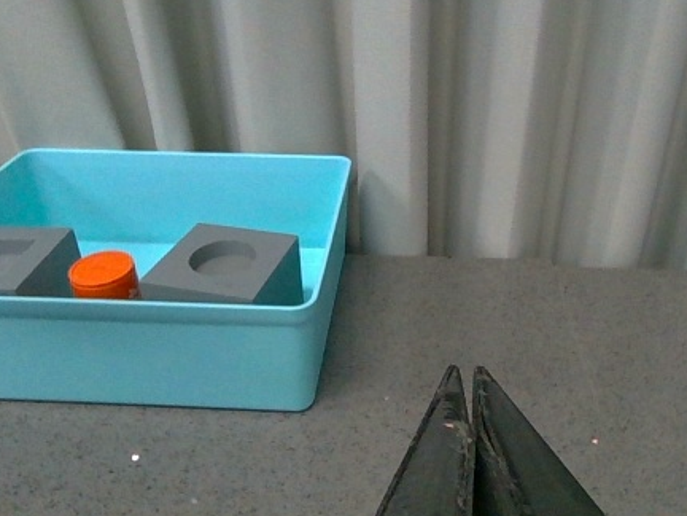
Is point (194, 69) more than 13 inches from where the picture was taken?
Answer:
Yes
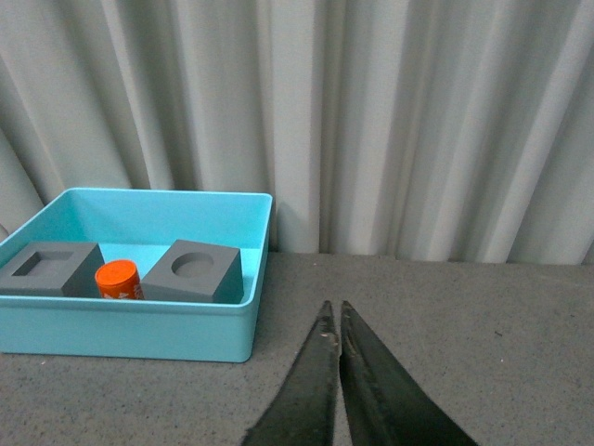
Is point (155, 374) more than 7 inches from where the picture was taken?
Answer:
Yes
